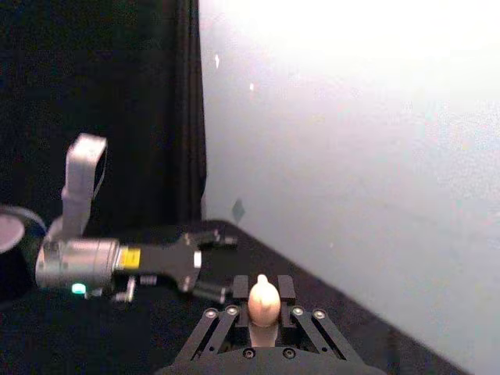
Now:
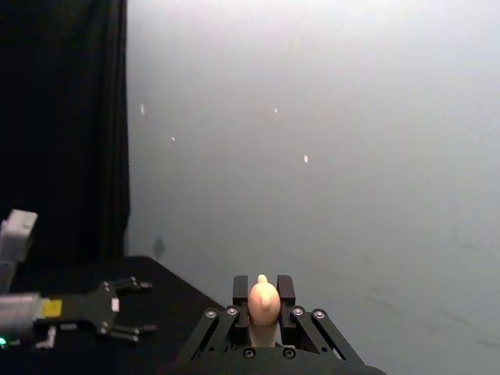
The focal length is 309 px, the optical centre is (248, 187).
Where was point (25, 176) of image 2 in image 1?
[108, 138]
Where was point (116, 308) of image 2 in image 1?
[198, 264]
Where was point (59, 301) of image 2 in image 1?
[138, 251]
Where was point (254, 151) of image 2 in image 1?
[355, 85]
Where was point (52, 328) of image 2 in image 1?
[132, 280]
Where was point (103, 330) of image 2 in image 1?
[185, 287]
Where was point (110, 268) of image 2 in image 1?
[189, 230]
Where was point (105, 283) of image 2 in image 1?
[186, 237]
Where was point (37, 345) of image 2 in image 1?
[116, 297]
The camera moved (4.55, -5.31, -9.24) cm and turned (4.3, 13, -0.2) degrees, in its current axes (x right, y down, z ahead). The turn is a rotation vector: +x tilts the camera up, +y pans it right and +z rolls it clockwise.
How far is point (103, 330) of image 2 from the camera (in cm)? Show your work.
Match in image 1: (185, 287)
Lens distortion: small
Without the rotation = (185, 287) rotated by (-4.3, -13, 0.2) degrees = (103, 322)
Parallax in y = 322 − 330 = -8 px, too small to triangulate
Depth by eye ≈ 39.5 cm
